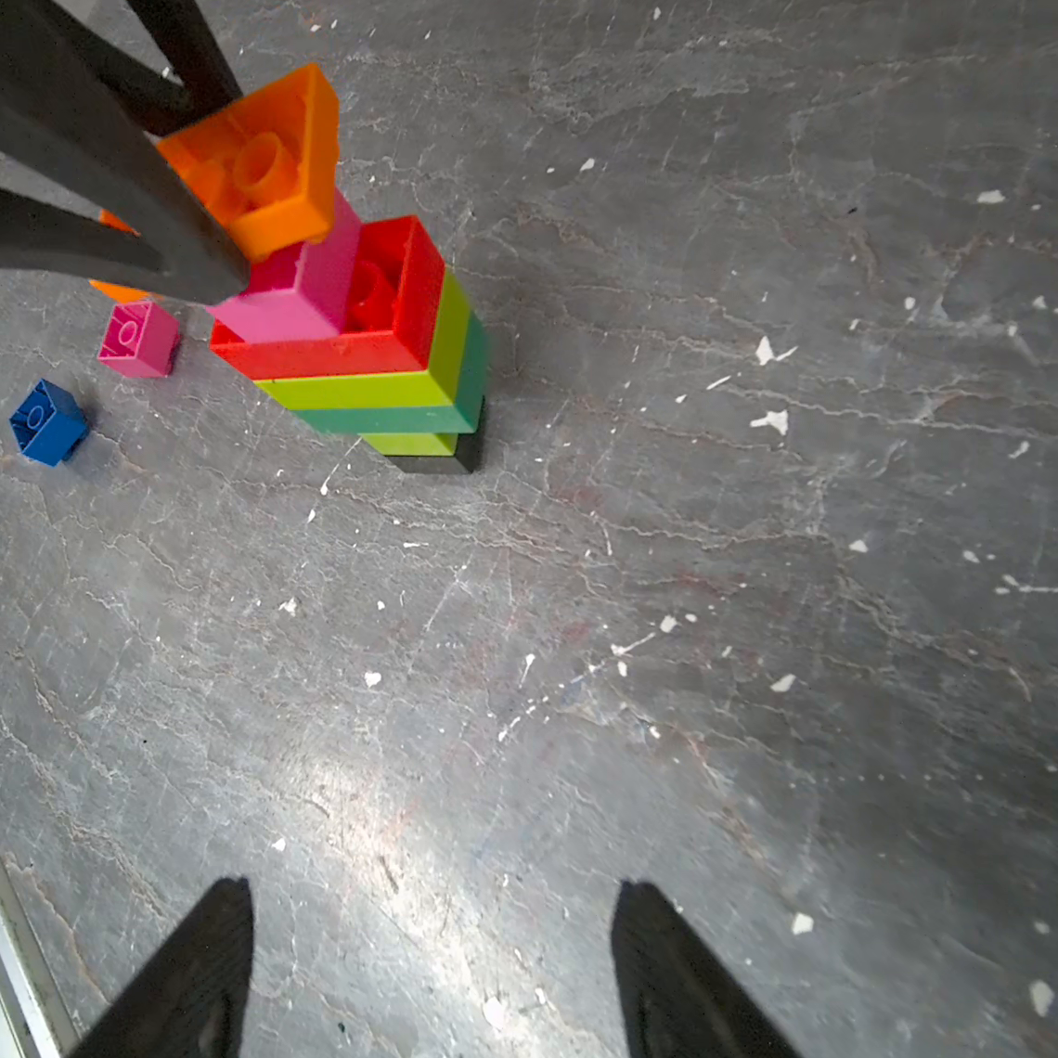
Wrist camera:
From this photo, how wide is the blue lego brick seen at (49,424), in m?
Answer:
0.036 meters
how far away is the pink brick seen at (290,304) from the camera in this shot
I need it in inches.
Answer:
6.0 inches
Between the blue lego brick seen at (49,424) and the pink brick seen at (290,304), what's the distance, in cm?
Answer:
26.6 centimeters
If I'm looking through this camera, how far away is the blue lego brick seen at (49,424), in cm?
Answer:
34.8 centimeters
